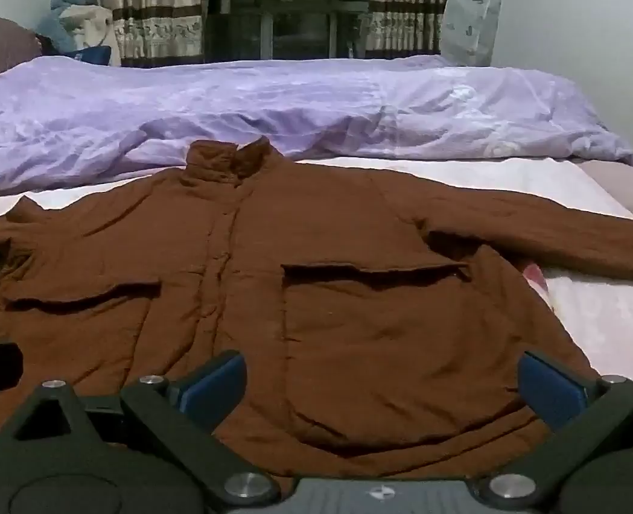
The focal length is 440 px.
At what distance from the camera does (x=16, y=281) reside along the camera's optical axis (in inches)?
16.20

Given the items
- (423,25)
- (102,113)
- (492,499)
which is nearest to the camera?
(492,499)

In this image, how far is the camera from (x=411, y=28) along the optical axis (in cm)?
241.8

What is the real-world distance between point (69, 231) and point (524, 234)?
52.8 centimetres

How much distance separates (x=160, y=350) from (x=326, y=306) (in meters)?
0.145

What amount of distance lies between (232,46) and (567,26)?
8.326 ft

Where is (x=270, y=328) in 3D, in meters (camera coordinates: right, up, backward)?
(-0.037, -0.057, -0.356)

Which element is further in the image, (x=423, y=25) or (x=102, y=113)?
(x=423, y=25)

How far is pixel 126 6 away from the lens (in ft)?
6.944

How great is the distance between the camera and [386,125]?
76.9 cm

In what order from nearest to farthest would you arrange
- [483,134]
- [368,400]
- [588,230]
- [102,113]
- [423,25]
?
[368,400], [588,230], [483,134], [102,113], [423,25]

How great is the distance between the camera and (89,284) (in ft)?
1.326

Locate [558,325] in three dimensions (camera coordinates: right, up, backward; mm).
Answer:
(190, -55, -316)

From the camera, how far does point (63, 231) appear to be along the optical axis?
0.503 metres

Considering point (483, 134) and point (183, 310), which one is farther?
point (483, 134)

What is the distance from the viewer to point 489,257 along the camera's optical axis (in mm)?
415

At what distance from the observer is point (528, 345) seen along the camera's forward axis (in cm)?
31.2

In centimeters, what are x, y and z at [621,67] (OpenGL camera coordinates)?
(107.6, 69.5, -124.2)

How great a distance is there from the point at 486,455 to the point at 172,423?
0.227 meters

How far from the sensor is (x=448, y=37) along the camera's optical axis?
2380mm

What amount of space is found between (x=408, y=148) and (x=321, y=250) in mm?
388

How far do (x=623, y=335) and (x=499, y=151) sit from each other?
504 millimetres

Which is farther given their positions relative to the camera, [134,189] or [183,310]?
[134,189]
